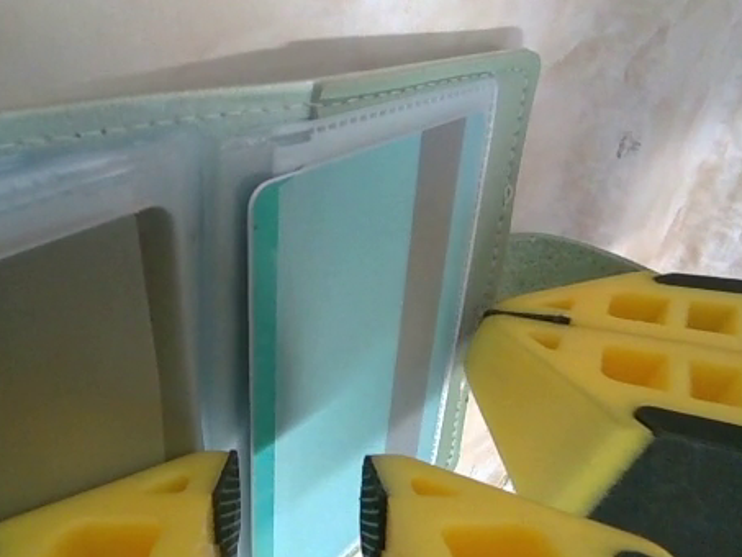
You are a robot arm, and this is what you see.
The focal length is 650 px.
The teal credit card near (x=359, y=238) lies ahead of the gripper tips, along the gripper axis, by 2.4 cm.
